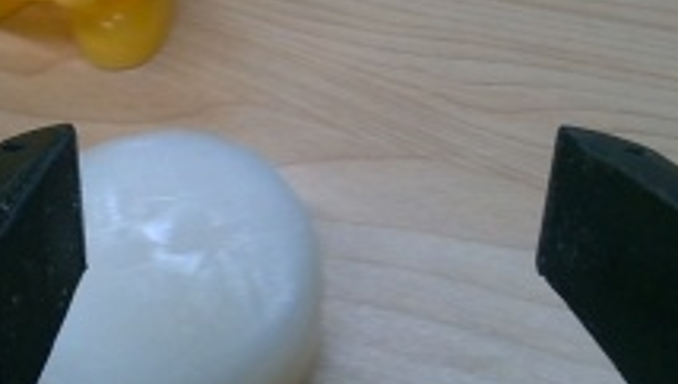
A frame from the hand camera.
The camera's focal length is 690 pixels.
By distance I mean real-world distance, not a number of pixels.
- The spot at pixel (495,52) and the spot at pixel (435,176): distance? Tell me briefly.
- Estimated: 4.9 cm.
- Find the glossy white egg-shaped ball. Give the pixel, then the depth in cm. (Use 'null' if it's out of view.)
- (198,296), 12.5 cm
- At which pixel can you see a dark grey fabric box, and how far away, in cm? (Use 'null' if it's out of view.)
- null
